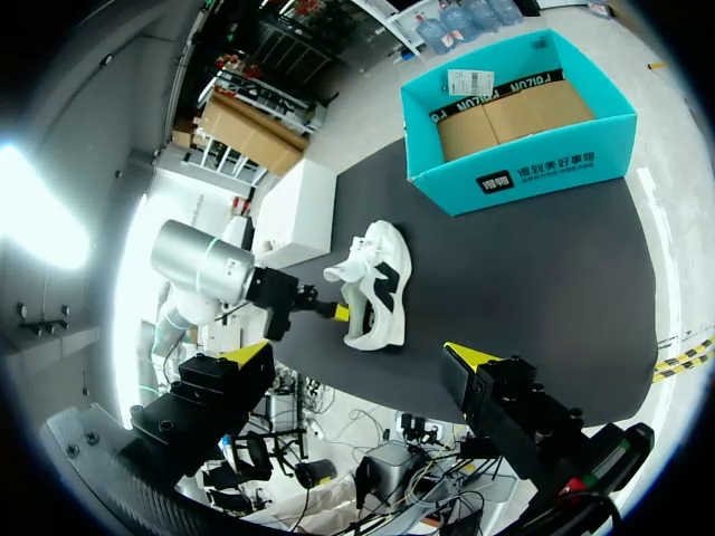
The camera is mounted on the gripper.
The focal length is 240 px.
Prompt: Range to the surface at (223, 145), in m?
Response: about 3.813 metres

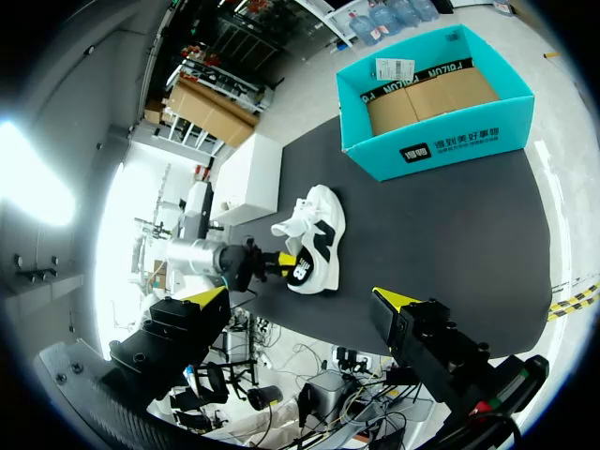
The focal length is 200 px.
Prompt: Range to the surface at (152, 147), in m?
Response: about 3.753 metres

